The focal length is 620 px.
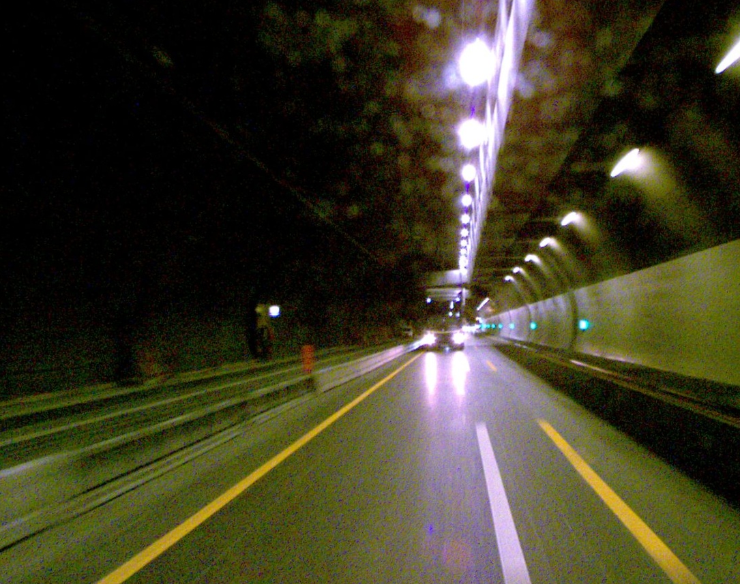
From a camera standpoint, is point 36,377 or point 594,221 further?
point 594,221

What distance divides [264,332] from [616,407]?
24139 mm

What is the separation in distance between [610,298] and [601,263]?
5.51 feet

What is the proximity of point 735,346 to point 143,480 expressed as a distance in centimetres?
1151

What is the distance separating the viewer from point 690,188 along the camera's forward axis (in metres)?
12.3

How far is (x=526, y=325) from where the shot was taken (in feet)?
178

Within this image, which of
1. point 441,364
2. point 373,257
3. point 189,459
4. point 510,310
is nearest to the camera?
point 189,459

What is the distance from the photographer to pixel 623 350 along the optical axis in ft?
68.2

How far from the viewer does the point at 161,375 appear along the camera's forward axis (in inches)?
811

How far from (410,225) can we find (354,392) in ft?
80.6

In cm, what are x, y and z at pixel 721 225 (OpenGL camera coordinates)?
(730, 141, -1202)

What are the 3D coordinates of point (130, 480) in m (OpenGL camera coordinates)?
(-2.71, -2.21, -7.61)

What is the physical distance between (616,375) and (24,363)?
1589cm

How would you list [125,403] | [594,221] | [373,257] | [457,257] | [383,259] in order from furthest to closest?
[457,257] > [383,259] > [373,257] > [594,221] > [125,403]

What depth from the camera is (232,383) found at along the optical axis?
20.6 meters

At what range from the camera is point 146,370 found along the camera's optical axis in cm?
2238

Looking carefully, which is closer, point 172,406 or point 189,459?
point 189,459

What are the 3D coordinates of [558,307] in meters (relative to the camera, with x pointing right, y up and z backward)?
(11.36, -0.90, -35.69)

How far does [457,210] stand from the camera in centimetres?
3248

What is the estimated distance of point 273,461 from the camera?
8099 mm

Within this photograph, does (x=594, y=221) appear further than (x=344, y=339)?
No

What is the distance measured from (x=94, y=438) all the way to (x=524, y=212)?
14.4 meters

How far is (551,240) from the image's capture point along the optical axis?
26.5m
